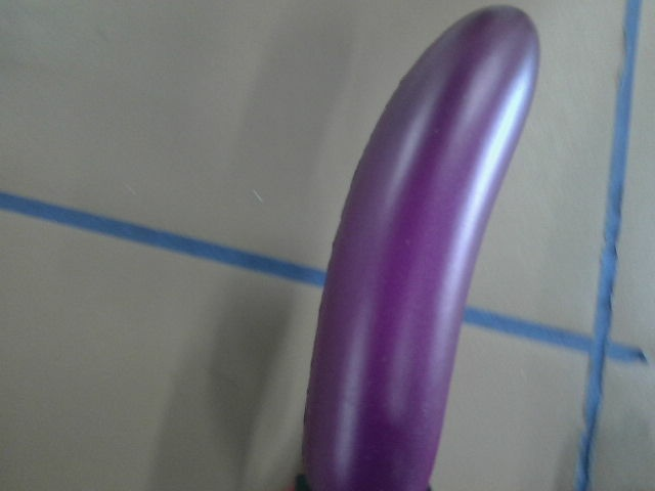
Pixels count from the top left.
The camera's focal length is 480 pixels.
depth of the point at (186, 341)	260 millimeters.
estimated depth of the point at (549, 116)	282 millimeters.
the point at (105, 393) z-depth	257 millimeters.
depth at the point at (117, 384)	258 millimeters.
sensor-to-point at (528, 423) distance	258 millimeters.
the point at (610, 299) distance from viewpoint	273 millimeters.
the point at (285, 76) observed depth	281 millimeters.
